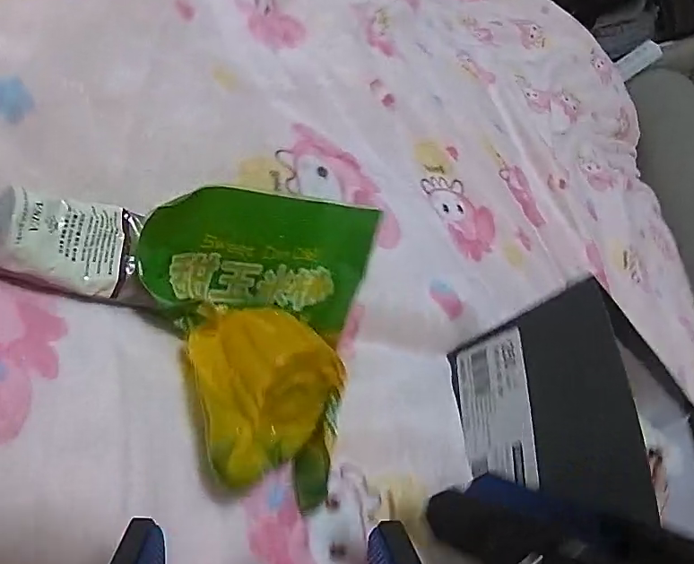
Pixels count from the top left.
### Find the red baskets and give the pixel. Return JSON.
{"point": null}

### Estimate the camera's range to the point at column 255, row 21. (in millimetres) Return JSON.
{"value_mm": 341}

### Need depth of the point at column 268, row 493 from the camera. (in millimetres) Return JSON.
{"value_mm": 190}

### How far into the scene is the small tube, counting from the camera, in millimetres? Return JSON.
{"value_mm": 174}

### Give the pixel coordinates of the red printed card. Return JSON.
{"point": null}

